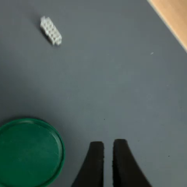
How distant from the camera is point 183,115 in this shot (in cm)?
30.7

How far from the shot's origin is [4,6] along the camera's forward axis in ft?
0.84

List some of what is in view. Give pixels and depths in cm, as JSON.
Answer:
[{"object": "green lid", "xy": [24, 151], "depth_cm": 27.0}, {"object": "white terminal", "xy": [50, 29], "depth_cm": 26.6}]

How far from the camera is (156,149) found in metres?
0.30

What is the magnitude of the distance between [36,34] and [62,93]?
71mm

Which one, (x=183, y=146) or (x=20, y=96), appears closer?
(x=20, y=96)

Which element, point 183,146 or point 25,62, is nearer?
point 25,62

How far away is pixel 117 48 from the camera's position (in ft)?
0.93

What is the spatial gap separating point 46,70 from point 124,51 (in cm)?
9.5

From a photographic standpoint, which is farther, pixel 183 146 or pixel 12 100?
pixel 183 146

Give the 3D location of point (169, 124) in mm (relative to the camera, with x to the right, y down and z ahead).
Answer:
(98, 40, 304)

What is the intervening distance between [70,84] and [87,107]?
0.111ft

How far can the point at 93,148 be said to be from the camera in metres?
0.10

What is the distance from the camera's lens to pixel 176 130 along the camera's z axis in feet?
1.01

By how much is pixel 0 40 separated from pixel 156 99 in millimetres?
196

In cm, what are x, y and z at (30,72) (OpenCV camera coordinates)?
(-7.1, -2.3, 26.6)

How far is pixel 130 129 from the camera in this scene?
294 mm

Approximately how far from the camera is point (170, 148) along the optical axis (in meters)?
0.31
